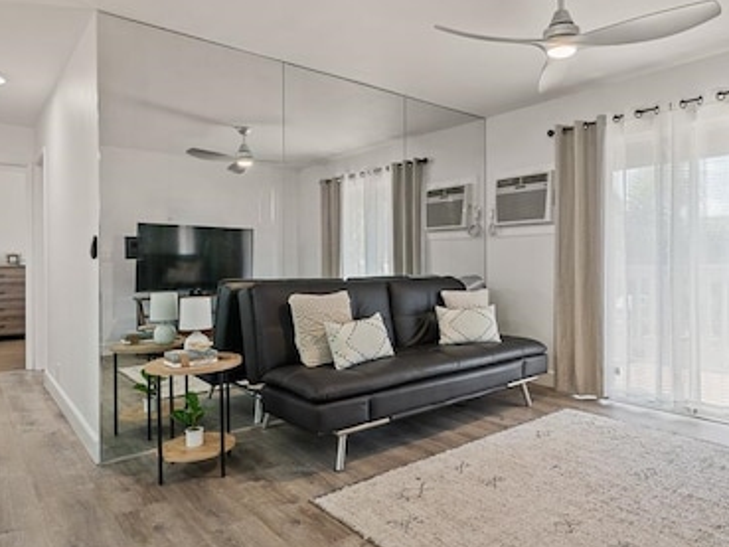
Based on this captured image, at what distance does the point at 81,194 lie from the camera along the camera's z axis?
3389mm

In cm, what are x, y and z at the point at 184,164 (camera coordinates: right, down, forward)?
(-111, -70, 338)

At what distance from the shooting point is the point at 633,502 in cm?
230

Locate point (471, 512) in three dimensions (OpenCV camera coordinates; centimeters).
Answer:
(49, 107, 231)

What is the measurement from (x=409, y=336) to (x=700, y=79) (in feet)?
9.27

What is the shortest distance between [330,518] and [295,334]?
1254mm

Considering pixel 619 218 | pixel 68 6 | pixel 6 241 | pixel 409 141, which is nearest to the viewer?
pixel 68 6

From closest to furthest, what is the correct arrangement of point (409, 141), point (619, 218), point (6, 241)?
point (619, 218), point (409, 141), point (6, 241)

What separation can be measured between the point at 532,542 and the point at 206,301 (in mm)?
2235

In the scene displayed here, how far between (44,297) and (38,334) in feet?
1.58

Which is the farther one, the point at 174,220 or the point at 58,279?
the point at 58,279

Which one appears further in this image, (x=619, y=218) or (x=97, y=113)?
(x=619, y=218)

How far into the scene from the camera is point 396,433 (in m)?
3.43

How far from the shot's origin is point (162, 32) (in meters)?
3.18

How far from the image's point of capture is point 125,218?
316 centimetres

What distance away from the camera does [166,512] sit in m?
2.49

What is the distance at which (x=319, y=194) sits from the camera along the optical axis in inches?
159

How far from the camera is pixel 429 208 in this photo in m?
4.79

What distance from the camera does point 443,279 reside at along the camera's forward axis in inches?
177

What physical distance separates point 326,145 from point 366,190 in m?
0.52

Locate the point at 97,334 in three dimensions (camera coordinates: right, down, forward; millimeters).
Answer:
(-1481, 337, 3119)

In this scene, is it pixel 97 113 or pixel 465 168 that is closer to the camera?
pixel 97 113

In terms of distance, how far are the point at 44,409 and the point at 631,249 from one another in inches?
183
